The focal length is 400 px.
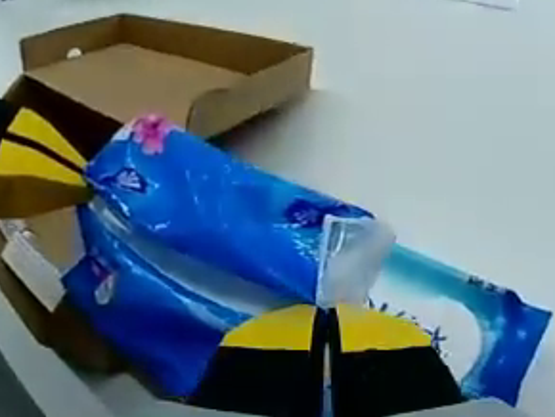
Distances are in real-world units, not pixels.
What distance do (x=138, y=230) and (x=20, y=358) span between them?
28.3 centimetres

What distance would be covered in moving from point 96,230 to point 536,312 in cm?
21.7

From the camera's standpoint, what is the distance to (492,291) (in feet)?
0.640

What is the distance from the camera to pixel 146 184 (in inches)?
6.18

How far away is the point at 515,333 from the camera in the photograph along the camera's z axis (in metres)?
0.181

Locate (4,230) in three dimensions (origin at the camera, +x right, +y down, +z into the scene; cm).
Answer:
(-28.1, 3.7, 34.7)

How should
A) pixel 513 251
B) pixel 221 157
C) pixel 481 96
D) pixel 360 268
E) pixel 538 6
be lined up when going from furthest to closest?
pixel 538 6, pixel 481 96, pixel 513 251, pixel 221 157, pixel 360 268

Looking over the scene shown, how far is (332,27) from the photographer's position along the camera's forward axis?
15.76 inches

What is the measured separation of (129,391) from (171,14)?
0.483 meters

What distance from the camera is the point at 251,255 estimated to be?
0.433 feet

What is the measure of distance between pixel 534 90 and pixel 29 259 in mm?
439

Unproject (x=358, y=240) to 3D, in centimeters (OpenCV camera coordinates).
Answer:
(2.6, 1.1, 13.1)

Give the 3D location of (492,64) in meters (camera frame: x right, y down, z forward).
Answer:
(0.197, -0.127, 0.314)

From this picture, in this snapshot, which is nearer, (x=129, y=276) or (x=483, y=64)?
(x=129, y=276)

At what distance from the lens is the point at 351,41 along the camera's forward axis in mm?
381

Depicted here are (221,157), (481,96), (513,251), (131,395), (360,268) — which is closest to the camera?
(360,268)

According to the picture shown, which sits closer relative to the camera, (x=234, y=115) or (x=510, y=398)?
(x=510, y=398)

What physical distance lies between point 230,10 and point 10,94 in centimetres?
29.9

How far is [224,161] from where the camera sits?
0.505 ft

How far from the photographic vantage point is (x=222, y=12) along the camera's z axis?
478 mm

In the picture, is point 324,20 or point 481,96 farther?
point 324,20

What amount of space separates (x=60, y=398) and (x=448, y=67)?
1.480ft

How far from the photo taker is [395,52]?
35.6cm
